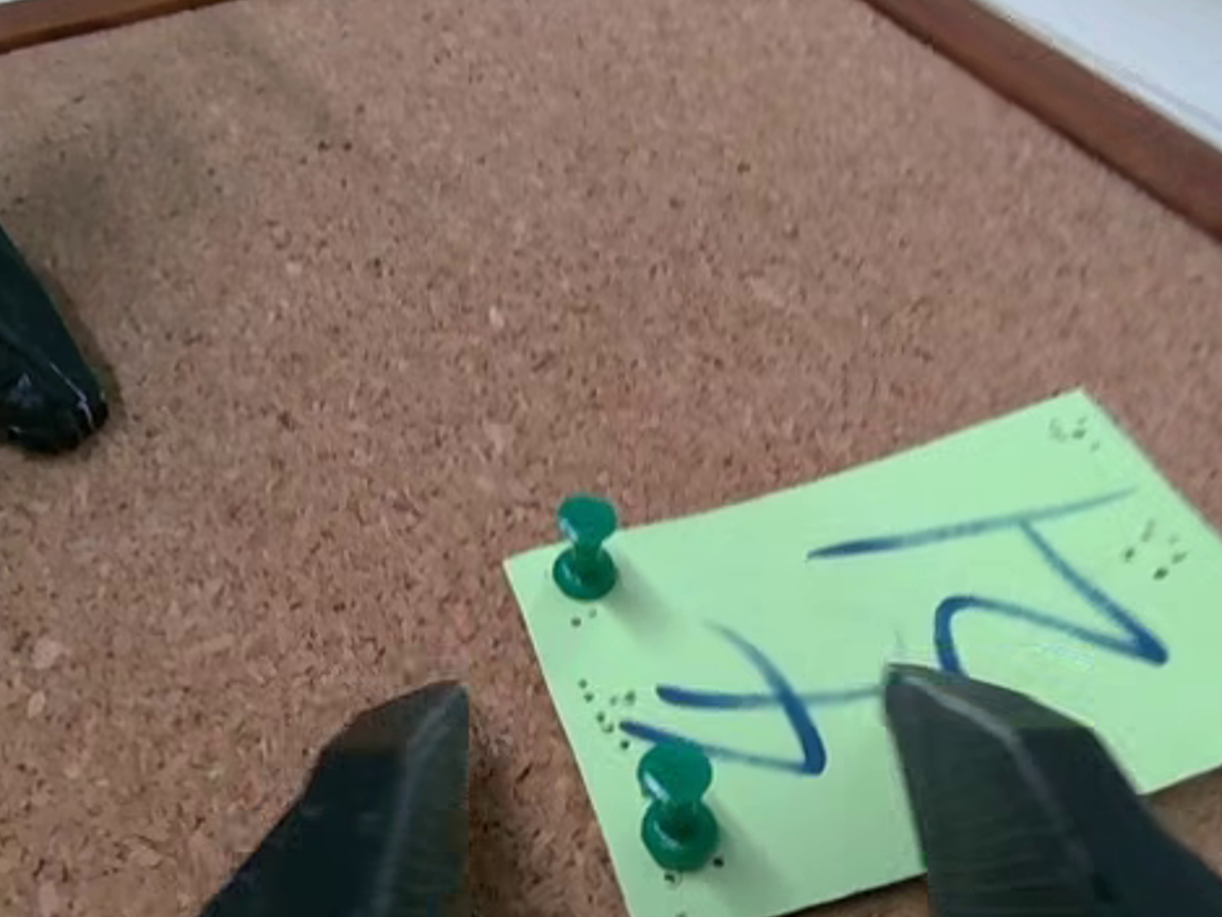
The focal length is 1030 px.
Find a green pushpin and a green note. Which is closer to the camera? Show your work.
Green pushpin: pixel (678, 829), depth ≈ 9.9 cm
Green note: pixel (1020, 550), depth ≈ 12.0 cm
Comparison: 9.9 < 12.0
Answer: green pushpin
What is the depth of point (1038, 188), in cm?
16.9
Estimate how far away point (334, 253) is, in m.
0.162
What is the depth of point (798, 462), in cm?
13.3
